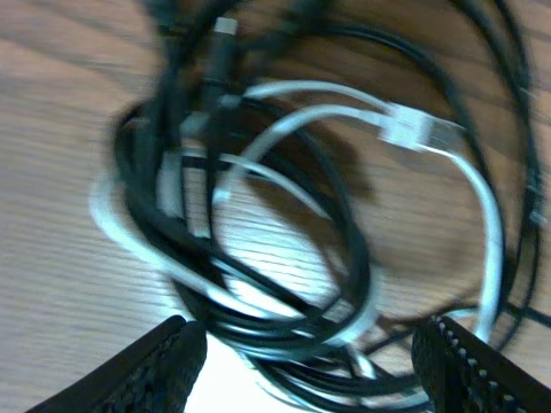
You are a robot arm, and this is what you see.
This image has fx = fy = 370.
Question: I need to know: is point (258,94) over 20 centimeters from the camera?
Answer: Nope.

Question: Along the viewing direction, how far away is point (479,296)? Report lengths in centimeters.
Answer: ~16.5 centimeters.

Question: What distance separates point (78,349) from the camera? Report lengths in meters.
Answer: ~0.179 meters.

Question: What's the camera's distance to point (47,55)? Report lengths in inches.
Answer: ~5.8 inches.

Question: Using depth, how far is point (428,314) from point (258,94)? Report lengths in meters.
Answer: ~0.124 meters.

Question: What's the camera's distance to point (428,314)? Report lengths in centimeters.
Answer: ~16.8 centimeters.

